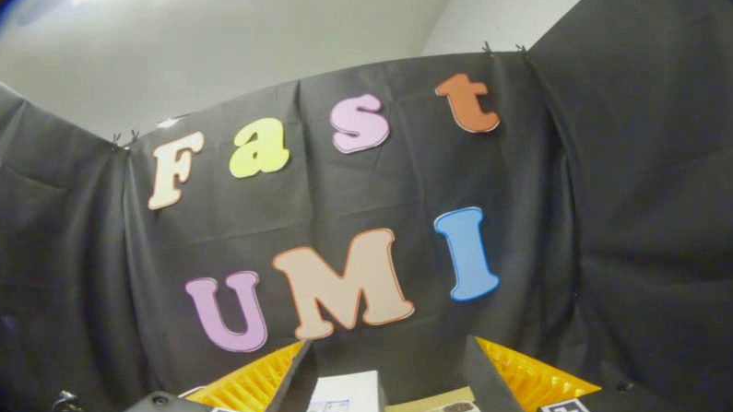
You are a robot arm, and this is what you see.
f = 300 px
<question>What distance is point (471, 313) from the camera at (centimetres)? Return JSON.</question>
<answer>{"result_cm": 84.1}</answer>
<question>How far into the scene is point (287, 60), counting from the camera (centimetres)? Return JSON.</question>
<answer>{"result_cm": 224.0}</answer>
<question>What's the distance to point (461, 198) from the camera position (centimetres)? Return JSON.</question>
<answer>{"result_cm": 92.5}</answer>
